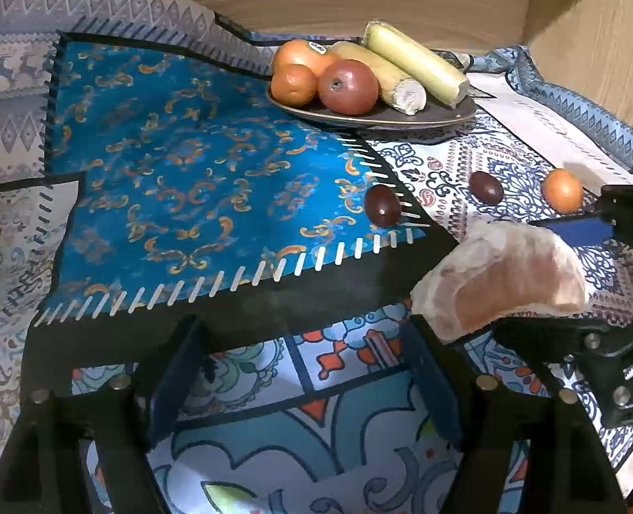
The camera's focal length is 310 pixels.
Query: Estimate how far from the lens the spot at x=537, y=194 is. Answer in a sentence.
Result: The spot at x=537, y=194 has a depth from the camera of 18.3 centimetres.
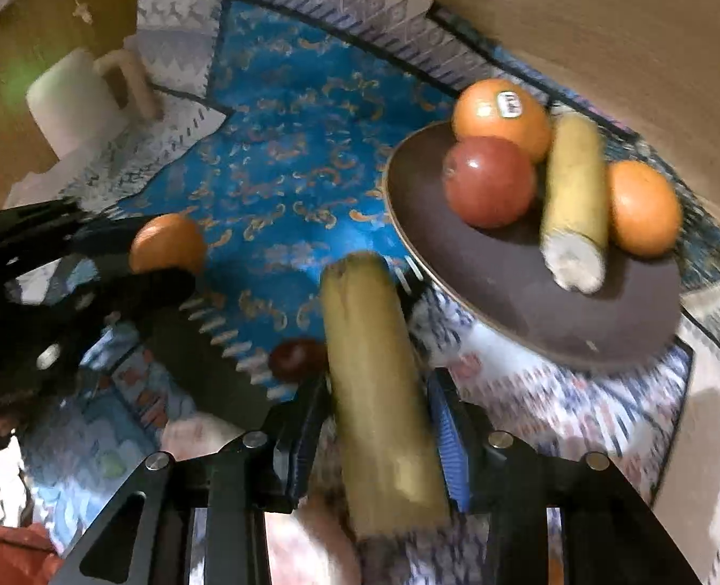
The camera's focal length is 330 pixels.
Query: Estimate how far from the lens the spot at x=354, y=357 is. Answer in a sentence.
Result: The spot at x=354, y=357 has a depth from the camera of 11.2 centimetres.
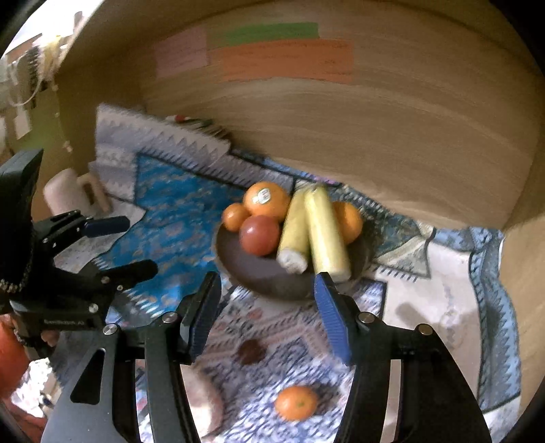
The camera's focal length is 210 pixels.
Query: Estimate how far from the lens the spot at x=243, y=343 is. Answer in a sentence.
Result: The spot at x=243, y=343 has a depth from the camera of 18.4 centimetres.
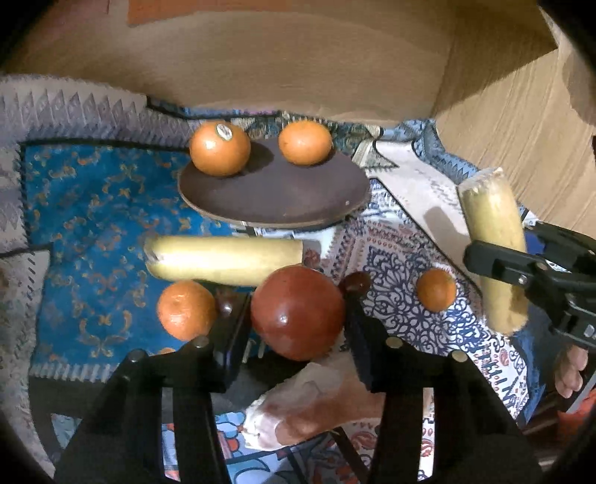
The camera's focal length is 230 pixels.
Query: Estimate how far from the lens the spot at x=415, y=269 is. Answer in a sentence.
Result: The spot at x=415, y=269 has a depth from the camera of 18.0 centimetres.
